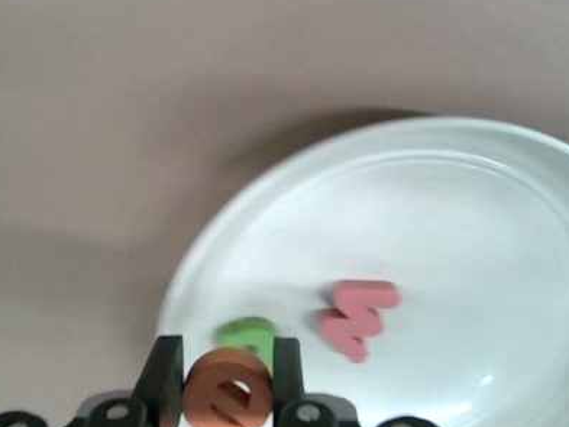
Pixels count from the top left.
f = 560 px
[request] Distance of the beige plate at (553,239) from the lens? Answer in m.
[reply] About 0.223 m.
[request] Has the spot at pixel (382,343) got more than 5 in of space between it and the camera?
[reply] Yes.
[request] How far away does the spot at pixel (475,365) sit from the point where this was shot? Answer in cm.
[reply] About 24.7 cm.
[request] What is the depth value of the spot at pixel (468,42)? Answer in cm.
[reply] About 19.8 cm.
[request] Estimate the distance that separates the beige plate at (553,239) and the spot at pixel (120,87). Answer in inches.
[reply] About 6.9 in.
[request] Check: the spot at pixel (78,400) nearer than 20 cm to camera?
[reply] No.
